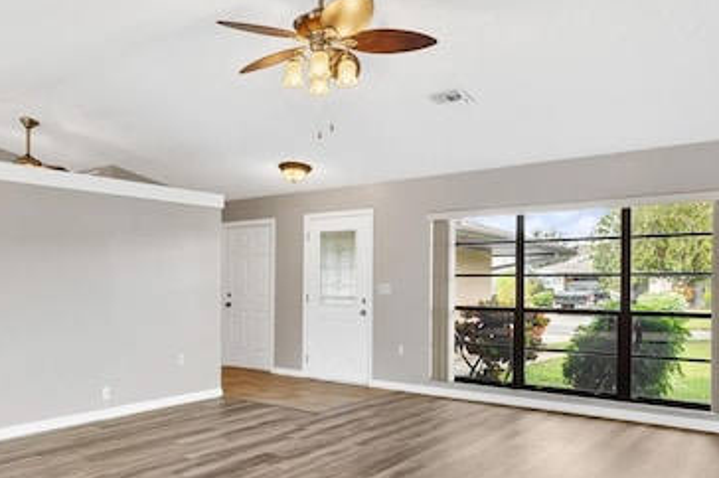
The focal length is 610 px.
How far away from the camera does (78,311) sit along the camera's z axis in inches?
200

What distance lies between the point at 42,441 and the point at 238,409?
1.92 m

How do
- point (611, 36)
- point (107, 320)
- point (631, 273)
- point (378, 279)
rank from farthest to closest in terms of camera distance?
point (378, 279), point (631, 273), point (107, 320), point (611, 36)

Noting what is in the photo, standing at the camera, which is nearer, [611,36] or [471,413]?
[611,36]

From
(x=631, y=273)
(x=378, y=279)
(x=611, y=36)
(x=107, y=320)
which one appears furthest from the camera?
(x=378, y=279)

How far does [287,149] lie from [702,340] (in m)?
4.75

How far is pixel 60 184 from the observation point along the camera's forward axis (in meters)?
4.99

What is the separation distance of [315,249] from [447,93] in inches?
136

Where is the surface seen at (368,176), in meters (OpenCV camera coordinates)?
(0.07, -0.71, 7.39)

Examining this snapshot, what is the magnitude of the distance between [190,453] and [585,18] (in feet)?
12.4

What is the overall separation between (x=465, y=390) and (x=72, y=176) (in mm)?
4550

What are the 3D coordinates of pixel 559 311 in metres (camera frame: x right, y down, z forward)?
(2.02, 0.76, 6.69)

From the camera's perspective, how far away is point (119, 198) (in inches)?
218

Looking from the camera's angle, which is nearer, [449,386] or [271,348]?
[449,386]

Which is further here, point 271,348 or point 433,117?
point 271,348

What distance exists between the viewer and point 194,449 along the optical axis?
14.2ft

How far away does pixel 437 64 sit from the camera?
15.1 feet

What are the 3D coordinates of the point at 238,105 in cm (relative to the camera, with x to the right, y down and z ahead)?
(-110, -118, 545)

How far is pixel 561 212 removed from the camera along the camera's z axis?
669 cm

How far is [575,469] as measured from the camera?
433 cm

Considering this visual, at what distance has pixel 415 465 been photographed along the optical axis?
4.22 meters

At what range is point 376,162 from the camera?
6.91 meters

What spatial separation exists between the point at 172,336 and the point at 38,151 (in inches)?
127
